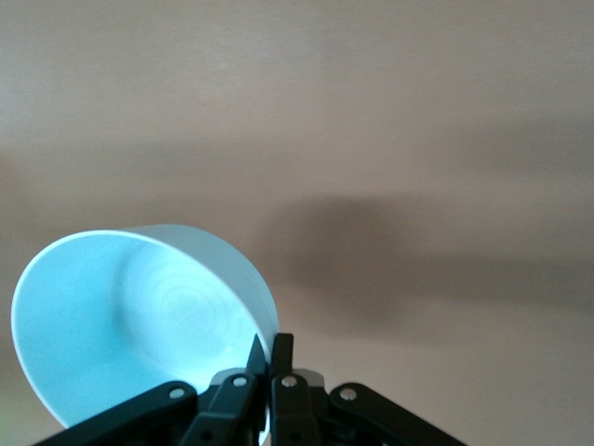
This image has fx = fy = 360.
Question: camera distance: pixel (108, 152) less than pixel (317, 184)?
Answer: no

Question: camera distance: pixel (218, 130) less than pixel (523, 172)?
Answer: no

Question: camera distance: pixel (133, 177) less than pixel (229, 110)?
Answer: no

